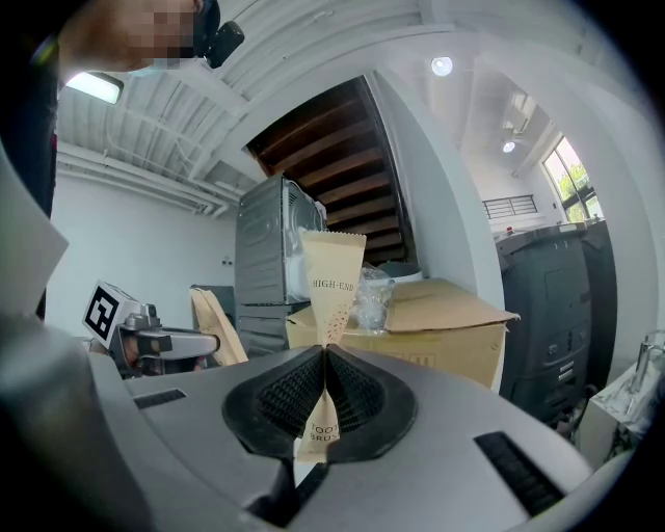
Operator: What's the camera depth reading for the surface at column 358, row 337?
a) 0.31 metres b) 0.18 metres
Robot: a)
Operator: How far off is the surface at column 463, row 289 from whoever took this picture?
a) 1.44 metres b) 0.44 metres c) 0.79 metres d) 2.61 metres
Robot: b)
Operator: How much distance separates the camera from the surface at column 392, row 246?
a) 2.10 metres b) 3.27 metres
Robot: a)
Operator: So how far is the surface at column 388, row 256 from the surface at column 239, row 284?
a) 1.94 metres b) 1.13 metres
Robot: a)
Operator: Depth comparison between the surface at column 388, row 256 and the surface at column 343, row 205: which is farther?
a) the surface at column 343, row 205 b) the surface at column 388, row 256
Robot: b)
